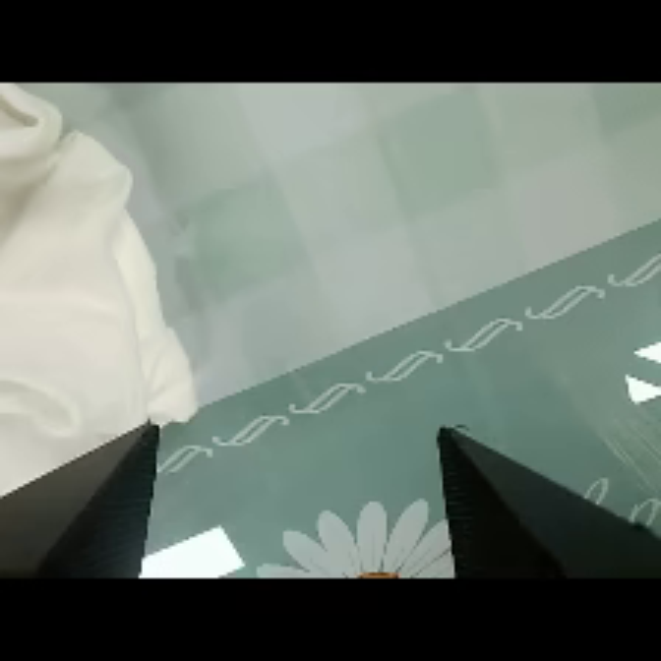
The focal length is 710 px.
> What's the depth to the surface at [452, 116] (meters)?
The surface at [452, 116] sits about 0.256 meters away.
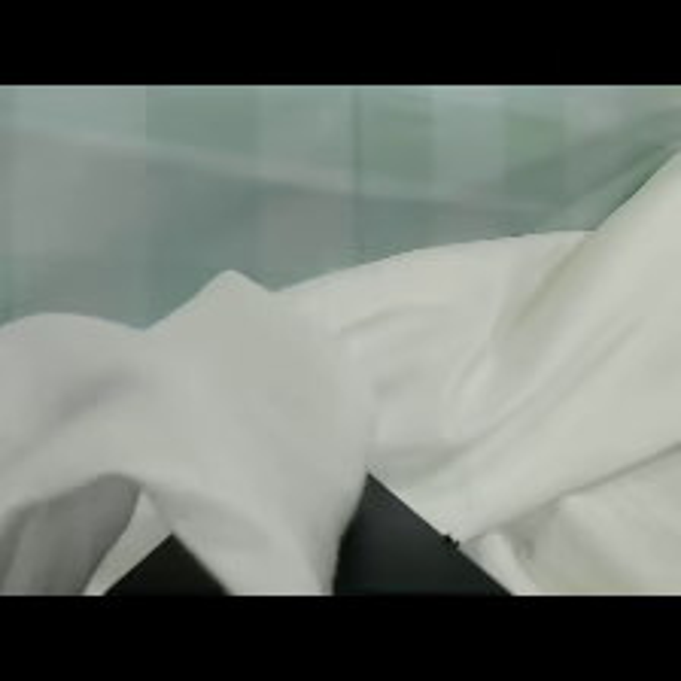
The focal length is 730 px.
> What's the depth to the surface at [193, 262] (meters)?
The surface at [193, 262] sits about 0.235 meters away.
